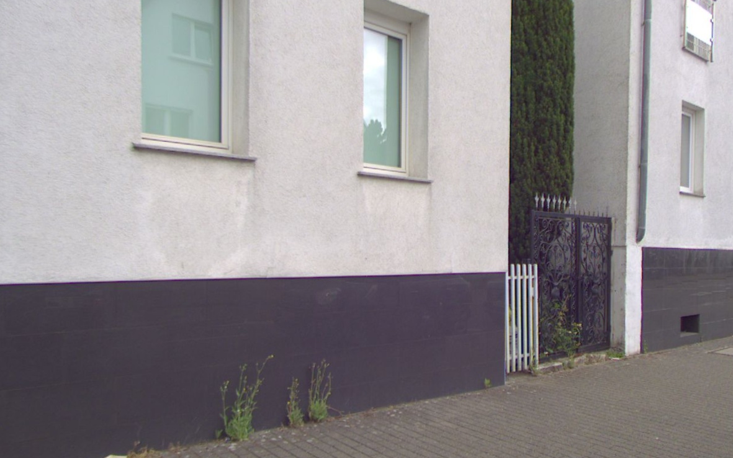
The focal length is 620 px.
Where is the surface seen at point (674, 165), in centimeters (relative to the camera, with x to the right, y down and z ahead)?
(465, -93, 911)

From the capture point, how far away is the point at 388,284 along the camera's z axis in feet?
17.6

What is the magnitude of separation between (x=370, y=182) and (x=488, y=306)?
6.22 ft

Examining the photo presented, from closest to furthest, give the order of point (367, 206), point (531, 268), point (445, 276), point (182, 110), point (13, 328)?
1. point (13, 328)
2. point (182, 110)
3. point (367, 206)
4. point (445, 276)
5. point (531, 268)

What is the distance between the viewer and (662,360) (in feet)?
25.7

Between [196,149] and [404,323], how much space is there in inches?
91.6

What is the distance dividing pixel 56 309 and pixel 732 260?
420 inches

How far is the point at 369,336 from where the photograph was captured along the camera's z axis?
522 cm

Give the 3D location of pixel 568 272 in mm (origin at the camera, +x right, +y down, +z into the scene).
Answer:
(2596, 535, 7771)

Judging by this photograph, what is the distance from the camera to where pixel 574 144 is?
29.4 feet

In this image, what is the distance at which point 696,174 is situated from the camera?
9933 millimetres

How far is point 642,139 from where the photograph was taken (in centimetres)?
847

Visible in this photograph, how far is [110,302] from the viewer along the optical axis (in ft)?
12.9

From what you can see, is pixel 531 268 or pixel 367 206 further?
pixel 531 268

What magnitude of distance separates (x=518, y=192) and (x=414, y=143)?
7.87ft

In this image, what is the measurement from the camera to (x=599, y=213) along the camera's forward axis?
836 centimetres

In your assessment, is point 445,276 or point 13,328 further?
point 445,276

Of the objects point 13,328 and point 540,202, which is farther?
point 540,202

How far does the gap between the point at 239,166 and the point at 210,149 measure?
313 millimetres

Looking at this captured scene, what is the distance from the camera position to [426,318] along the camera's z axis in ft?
18.5

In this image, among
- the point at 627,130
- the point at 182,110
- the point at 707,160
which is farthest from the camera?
the point at 707,160

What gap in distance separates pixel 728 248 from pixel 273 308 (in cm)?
908

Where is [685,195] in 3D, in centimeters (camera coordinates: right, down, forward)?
(497, -51, 937)
